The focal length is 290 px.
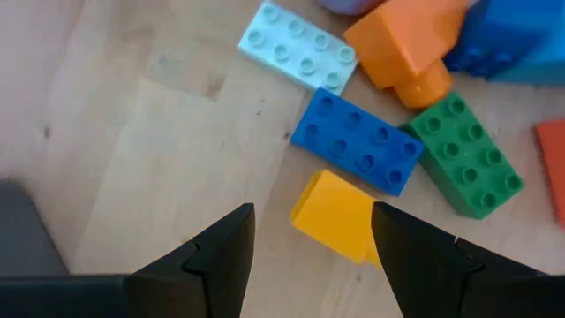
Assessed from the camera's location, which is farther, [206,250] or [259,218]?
[259,218]

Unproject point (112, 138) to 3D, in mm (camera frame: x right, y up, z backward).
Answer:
(-99, 14, -164)

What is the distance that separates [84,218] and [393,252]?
0.16 m

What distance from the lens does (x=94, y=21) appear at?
0.17 m

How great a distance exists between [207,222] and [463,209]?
0.467 ft

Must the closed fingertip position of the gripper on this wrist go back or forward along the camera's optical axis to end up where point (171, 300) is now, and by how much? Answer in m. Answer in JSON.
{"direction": "back", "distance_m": 0.063}

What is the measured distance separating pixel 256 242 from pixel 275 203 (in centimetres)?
2.5

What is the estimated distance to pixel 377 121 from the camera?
0.485 ft

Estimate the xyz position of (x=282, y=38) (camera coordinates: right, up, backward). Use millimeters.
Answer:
(-1, 69, -160)

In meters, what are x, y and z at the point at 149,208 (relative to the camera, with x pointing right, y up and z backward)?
(-0.077, -0.026, -0.162)

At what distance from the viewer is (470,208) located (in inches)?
5.90

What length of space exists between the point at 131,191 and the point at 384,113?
154 mm

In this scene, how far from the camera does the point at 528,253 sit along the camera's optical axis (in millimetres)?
168

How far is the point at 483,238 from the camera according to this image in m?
0.17

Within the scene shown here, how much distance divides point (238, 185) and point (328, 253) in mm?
65

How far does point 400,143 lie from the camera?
5.83 inches

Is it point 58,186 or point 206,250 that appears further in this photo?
point 58,186

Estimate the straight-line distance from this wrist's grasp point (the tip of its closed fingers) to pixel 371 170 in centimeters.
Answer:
5.1

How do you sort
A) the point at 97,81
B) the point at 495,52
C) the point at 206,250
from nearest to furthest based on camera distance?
the point at 206,250 → the point at 495,52 → the point at 97,81

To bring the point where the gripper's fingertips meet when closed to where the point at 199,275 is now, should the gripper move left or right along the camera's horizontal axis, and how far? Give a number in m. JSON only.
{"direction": "left", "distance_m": 0.028}

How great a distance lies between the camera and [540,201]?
170 mm

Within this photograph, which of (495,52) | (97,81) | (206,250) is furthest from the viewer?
(97,81)

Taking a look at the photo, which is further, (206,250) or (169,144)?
(169,144)

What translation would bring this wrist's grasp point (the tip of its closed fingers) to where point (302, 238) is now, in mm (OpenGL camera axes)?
(0, -25, -55)

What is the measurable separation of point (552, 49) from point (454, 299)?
14.6 centimetres

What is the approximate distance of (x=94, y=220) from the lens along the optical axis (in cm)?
16.1

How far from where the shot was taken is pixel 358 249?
0.441ft
